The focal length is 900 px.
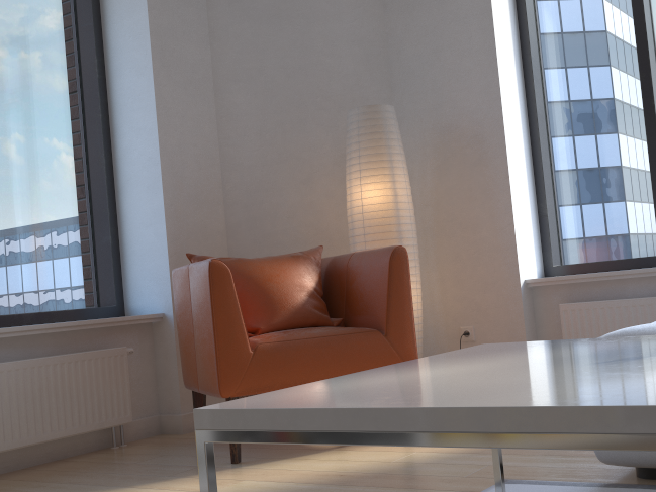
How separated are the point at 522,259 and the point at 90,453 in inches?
92.1

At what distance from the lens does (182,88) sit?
4670 millimetres

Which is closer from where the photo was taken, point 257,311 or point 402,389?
point 402,389

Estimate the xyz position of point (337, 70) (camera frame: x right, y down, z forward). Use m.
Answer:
(0.05, -0.98, 5.00)

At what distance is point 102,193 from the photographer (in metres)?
4.64

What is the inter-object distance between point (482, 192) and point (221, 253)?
1.42 metres

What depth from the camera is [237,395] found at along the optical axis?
135 inches

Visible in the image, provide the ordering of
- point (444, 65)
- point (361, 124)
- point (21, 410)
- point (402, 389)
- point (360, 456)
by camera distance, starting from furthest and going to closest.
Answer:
point (444, 65) → point (361, 124) → point (21, 410) → point (360, 456) → point (402, 389)

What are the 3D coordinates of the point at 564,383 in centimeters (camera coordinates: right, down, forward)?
(35, 20, 131)

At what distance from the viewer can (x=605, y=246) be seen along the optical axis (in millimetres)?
4827

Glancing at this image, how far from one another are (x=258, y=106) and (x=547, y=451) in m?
2.59

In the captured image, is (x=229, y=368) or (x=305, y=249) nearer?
(x=229, y=368)

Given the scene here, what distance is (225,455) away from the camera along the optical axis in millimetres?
3659

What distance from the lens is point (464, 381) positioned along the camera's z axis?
1.47 m

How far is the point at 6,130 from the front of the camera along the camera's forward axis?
4313mm

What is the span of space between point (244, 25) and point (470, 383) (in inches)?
151

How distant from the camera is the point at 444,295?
16.0 feet

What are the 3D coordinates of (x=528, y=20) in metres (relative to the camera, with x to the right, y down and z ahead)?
(1.11, -1.25, 4.95)

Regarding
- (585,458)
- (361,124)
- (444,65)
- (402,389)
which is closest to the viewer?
(402,389)

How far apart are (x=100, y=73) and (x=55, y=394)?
1.74 m

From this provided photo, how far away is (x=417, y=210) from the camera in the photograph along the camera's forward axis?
4.96 m

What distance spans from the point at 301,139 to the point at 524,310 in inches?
59.5

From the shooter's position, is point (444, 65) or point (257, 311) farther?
point (444, 65)
